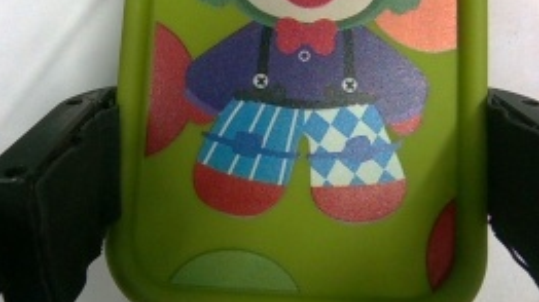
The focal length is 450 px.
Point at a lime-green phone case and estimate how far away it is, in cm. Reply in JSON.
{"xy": [303, 87], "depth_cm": 8.8}
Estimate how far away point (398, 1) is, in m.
0.088
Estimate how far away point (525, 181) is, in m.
0.074
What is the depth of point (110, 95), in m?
0.091
